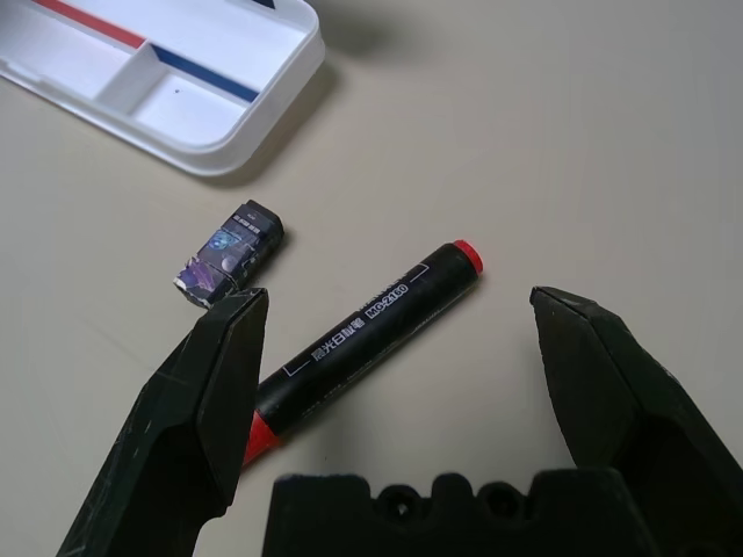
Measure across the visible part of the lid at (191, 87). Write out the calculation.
Real span ≈ 12.2 cm
Endpoints: (26, 87), (302, 87)
Apparent span = 302 - 26 = 276 px
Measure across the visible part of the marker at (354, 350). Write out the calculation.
Real span ≈ 1.8 cm
Endpoints: (335, 327), (369, 368)
Apparent span = √((369 - 335)² + (368 - 327)²) = 53 px
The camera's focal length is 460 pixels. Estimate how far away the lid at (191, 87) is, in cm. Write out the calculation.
Distance from the camera = focal length × real span / apparent span = 460 × 12.2 / 276 = 20.3 cm
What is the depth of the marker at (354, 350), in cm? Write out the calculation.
Distance from the camera = focal length × real span / apparent span = 460 × 1.8 / 53 = 15.6 cm
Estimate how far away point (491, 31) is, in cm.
22.3
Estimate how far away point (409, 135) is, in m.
0.197
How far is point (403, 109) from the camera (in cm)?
20.3
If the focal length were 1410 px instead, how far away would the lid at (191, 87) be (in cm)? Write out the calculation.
Distance from the camera = focal length × real span / apparent span = 1410 × 12.2 / 276 = 62.3 cm
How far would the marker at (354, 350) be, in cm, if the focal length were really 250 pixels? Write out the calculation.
Distance from the camera = focal length × real span / apparent span = 250 × 1.8 / 53 = 8.5 cm
